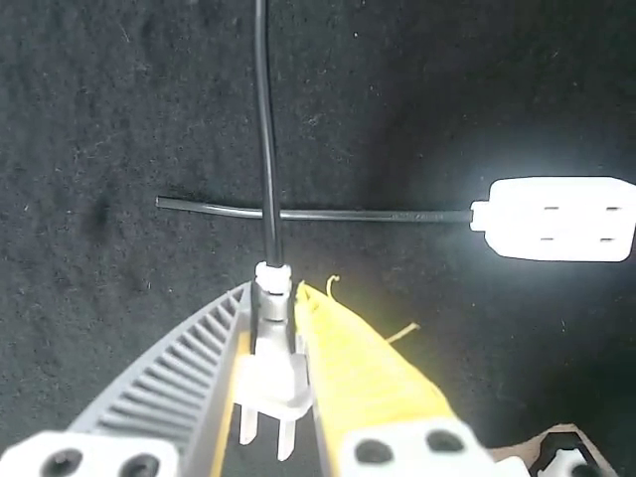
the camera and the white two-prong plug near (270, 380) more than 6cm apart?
yes
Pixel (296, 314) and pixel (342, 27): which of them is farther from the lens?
pixel (342, 27)
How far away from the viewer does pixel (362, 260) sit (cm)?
20.0cm
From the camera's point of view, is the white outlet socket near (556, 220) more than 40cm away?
no
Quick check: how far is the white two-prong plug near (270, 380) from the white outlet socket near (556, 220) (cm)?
13.2cm
